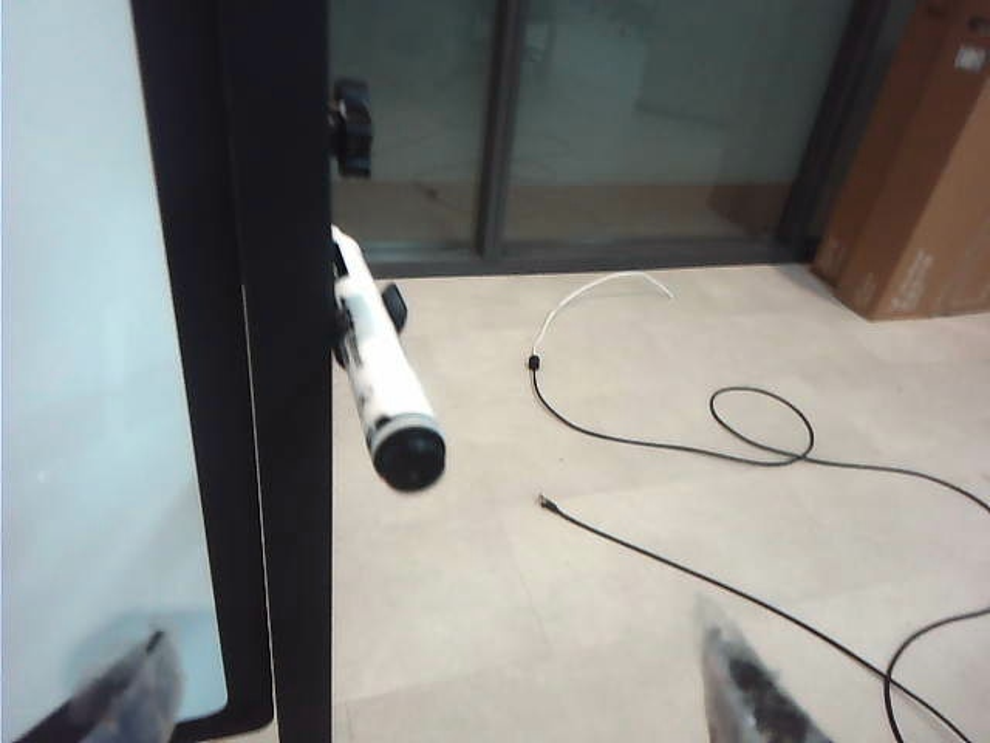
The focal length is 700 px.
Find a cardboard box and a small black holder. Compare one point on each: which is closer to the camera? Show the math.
Cardboard box: at (921, 172), depth ≈ 196.9 cm
Small black holder: at (395, 304), depth ≈ 20.6 cm
Compare the depths: 20.6 < 196.9
Closer to the camera: small black holder
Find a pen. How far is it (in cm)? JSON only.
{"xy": [375, 364], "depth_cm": 16.4}
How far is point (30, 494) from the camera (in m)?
0.194
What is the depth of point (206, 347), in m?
0.181
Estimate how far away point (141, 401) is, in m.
0.189
